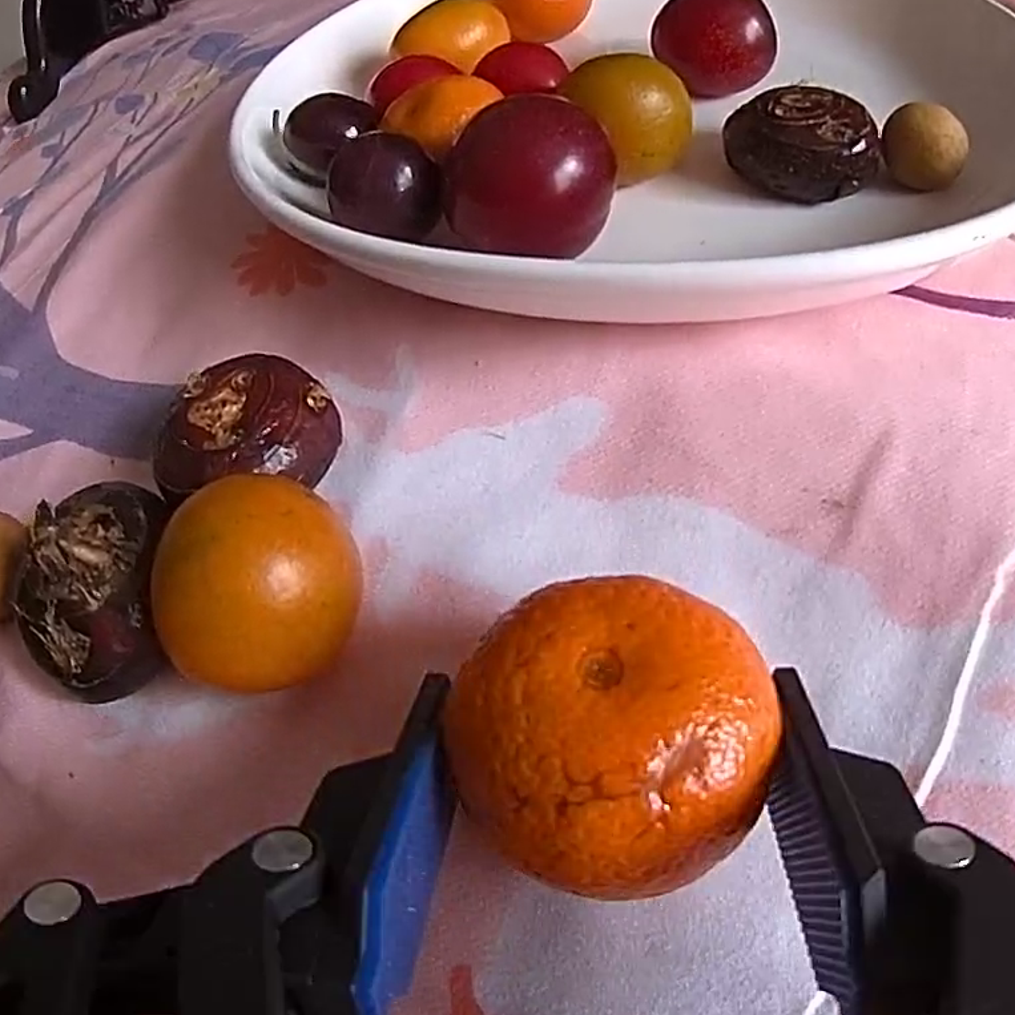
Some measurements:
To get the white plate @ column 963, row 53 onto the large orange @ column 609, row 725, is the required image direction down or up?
down
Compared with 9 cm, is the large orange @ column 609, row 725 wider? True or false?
false
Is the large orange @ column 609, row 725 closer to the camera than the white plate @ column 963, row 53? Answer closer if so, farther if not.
closer
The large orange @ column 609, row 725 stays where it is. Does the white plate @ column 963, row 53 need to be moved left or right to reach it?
left
